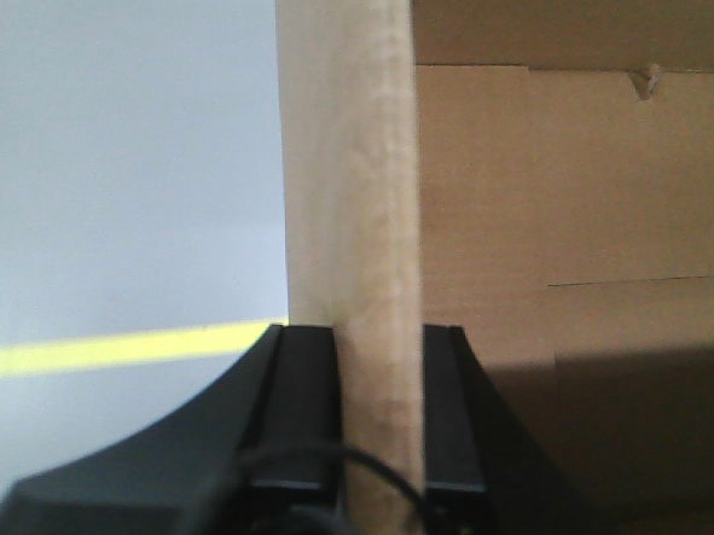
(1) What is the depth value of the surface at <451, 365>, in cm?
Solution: I'd estimate 9.3 cm.
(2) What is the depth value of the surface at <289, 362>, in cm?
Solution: I'd estimate 9.3 cm.
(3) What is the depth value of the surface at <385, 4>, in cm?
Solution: I'd estimate 8.2 cm.
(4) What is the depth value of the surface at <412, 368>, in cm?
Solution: I'd estimate 7.8 cm.
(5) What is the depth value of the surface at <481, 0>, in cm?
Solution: I'd estimate 28.2 cm.
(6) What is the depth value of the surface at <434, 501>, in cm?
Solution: I'd estimate 7.1 cm.
